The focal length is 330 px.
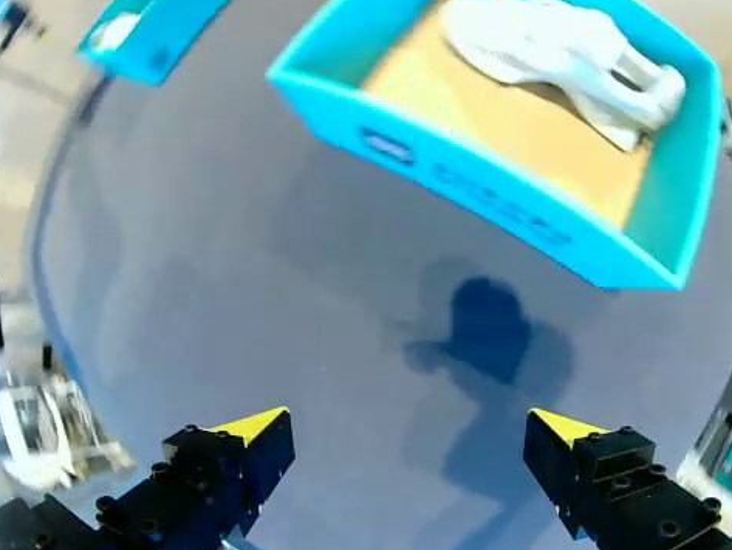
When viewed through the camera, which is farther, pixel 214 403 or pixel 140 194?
pixel 140 194

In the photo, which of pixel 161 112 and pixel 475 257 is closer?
pixel 475 257

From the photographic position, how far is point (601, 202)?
0.949 feet

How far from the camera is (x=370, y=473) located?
13.46 inches

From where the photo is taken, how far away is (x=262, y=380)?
37.4cm

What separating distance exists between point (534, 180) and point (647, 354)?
0.951 feet

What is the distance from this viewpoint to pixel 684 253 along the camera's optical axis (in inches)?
6.21

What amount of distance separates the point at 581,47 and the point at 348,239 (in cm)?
31.6

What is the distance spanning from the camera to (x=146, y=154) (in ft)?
1.444

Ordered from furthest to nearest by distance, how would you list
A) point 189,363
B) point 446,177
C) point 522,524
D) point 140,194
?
point 140,194 > point 189,363 > point 522,524 > point 446,177

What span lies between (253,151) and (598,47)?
41.2 centimetres

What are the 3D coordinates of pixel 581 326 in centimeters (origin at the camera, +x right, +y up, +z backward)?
(23.4, -5.4, -29.7)

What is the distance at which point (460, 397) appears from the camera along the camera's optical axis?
0.324 m

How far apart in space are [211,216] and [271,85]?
19.6 cm

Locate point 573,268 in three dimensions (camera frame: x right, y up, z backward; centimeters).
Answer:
(21.4, 0.9, -28.9)

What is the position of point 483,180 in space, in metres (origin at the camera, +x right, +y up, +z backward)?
(0.087, 0.073, -0.228)

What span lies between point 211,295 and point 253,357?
0.099 m

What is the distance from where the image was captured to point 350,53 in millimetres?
292

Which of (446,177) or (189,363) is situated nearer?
(446,177)

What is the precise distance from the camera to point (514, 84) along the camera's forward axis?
313mm

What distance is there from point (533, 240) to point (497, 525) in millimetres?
362

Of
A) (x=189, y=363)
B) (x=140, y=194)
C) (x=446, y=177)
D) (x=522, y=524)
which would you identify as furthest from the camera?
(x=140, y=194)

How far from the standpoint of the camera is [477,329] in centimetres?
32.3
